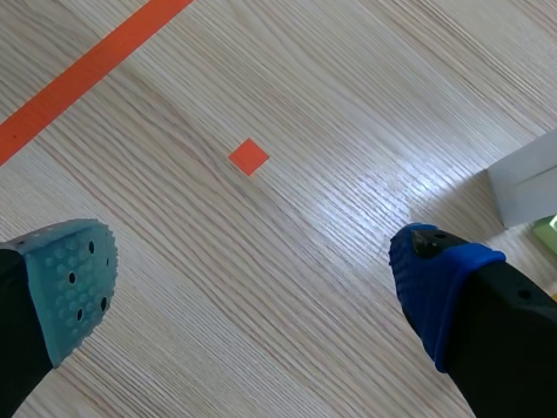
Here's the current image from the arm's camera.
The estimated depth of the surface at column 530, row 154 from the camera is 285 mm.
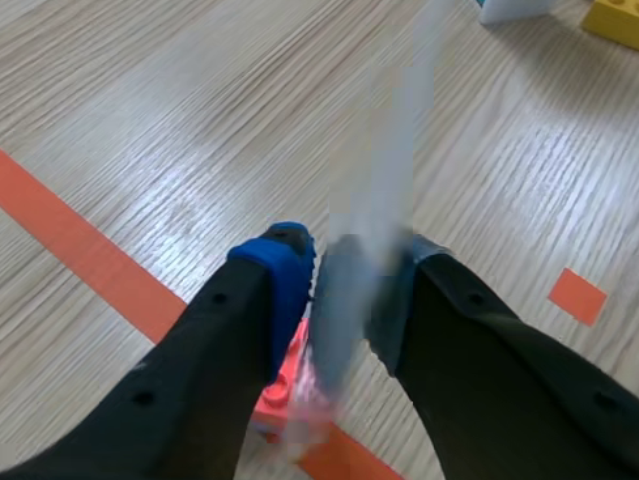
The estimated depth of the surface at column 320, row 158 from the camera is 247 mm.
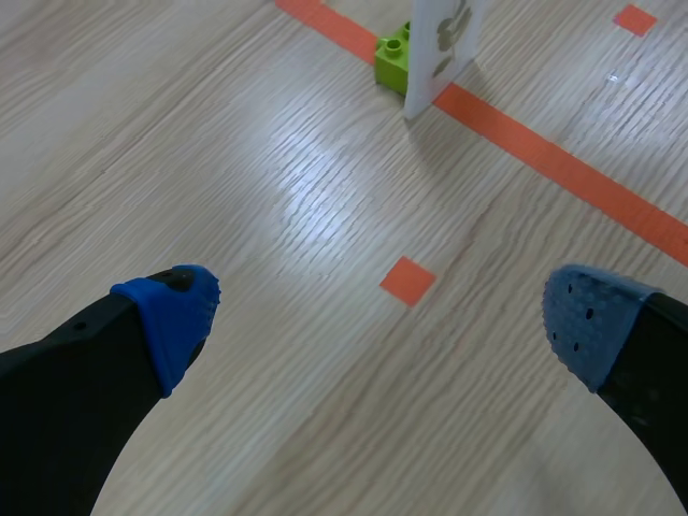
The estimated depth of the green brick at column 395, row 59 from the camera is 225 mm.
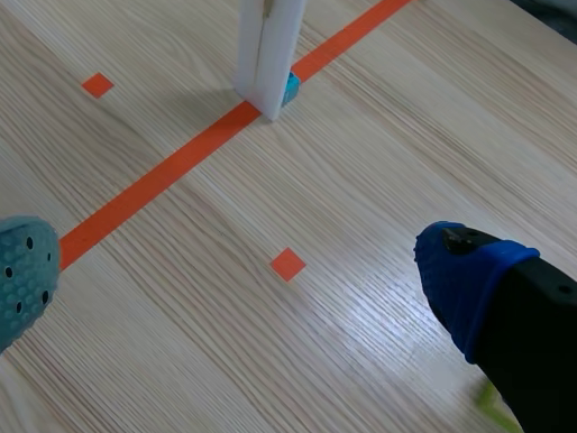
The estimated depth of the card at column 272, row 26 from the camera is 298 mm.
